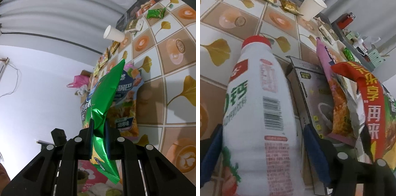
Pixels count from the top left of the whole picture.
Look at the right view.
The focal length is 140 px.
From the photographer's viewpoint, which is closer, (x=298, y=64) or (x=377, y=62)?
(x=298, y=64)

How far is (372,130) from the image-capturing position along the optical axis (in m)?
0.16

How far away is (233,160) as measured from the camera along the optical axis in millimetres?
76

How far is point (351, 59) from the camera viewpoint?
510 mm

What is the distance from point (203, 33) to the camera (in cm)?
15.9

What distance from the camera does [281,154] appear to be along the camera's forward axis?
8.5 centimetres

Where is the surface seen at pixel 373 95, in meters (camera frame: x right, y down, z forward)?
(0.104, -0.003, 0.179)

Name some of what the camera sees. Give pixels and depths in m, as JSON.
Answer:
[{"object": "white plastic drink bottle", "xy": [260, 121], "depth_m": 0.089}, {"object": "white paper cup", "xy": [311, 5], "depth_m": 0.384}, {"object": "dark flat carton", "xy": [309, 103], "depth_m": 0.198}]

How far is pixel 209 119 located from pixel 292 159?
94mm

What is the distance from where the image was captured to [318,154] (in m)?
0.09

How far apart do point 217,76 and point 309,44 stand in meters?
0.27

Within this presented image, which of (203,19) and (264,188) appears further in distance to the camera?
(203,19)

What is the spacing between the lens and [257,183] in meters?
0.07

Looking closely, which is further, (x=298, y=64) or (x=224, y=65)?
(x=298, y=64)

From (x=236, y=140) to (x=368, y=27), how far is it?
1.59 metres

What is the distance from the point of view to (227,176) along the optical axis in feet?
0.24

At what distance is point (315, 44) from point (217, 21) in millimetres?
267

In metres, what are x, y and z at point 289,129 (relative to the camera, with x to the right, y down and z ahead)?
(-0.006, 0.022, 0.100)
